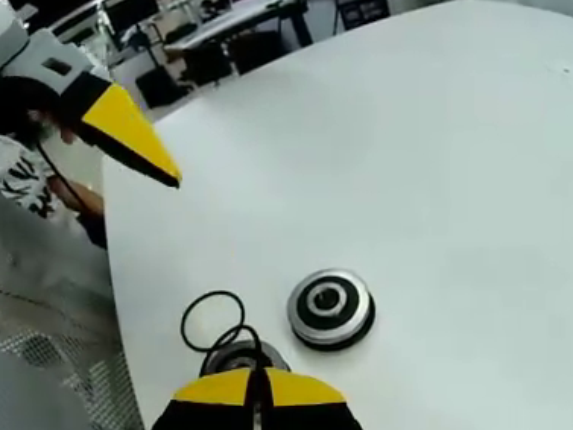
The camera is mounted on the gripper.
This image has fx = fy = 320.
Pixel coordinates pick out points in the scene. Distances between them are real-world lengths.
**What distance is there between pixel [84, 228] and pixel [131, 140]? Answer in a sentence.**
Between pixel [84, 228] and pixel [131, 140], the distance is 76.3 cm.

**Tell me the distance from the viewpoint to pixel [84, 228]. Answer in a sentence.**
The range from the camera to pixel [84, 228] is 70.8 cm.

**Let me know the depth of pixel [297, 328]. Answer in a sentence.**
Pixel [297, 328] has a depth from the camera of 15.0 cm.

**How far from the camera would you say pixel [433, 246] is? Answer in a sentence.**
The image puts pixel [433, 246] at a depth of 18.1 cm.

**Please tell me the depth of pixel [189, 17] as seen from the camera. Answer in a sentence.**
Pixel [189, 17] has a depth from the camera of 354.9 cm.

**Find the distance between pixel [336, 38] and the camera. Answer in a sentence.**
From where the picture was taken, pixel [336, 38] is about 61.0 cm away.

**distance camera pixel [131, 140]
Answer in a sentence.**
Seen from the camera, pixel [131, 140] lies at a depth of 10.3 cm.

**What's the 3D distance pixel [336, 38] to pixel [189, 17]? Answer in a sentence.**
Going straight from pixel [336, 38] to pixel [189, 17] covers 394.3 cm.

